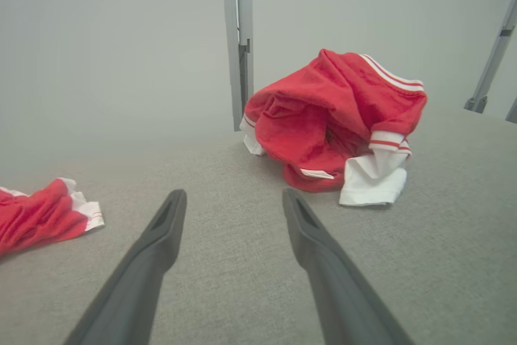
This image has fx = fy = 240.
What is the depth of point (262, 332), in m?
0.161
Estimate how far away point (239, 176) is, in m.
0.306
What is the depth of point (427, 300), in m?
0.172
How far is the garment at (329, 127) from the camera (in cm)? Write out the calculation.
Real span ≈ 15.7 cm
Edges: (279, 161), (403, 79)
Apparent span = sqrt((403 - 279)^2 + (161 - 79)^2) = 149 px
Distance = focal length * real span / apparent span = 240 * 15.7 / 149 = 25.3 cm
